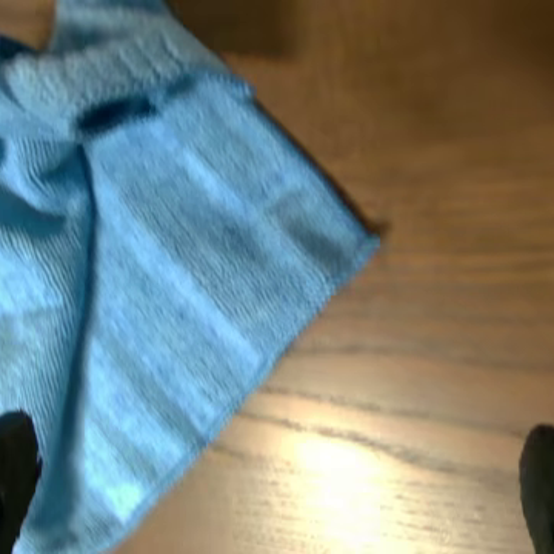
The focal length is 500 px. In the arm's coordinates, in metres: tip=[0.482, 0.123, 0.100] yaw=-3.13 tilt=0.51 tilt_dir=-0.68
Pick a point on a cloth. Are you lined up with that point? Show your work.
Cloth: at (150, 239)
Where the gripper would land: (387, 337)
Gap right in the image: about -0.107 m
Gap up in the image: about 0.035 m
Image right, in the arm's axes = (cos(yaw), sin(yaw)) = (cos(-3.13), sin(-3.13)) = (-1.000, -0.012)
Image up, in the arm's axes = (-sin(yaw), cos(yaw)) = (0.012, -1.000)
Move = gap right * image right + gap up * image up = -0.107 * (-1.000, -0.012) + 0.035 * (0.012, -1.000) = (0.107, -0.034) m
Goal = tip + move = (0.482, 0.123) + (0.107, -0.034) = (0.589, 0.089) m
Length of the move = sqrt(0.107^2 + (-0.034)^2) = 0.112 m
Lined up (within 0.02 m)? 0.112 >= 0.02, so no
